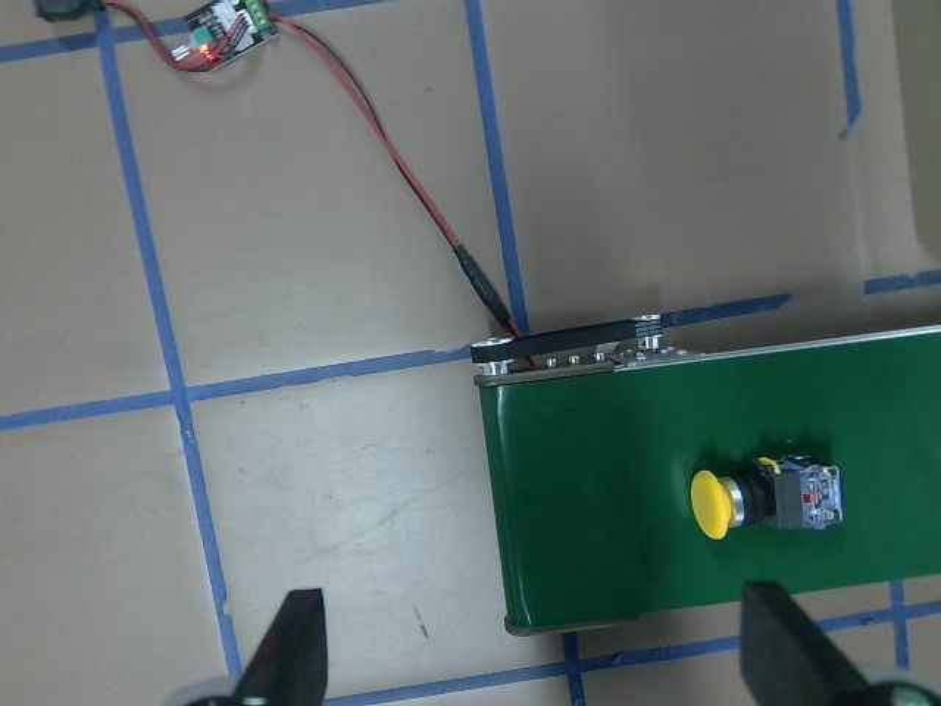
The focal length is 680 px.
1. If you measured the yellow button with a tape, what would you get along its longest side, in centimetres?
About 4.0cm
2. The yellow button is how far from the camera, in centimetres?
About 39.8cm
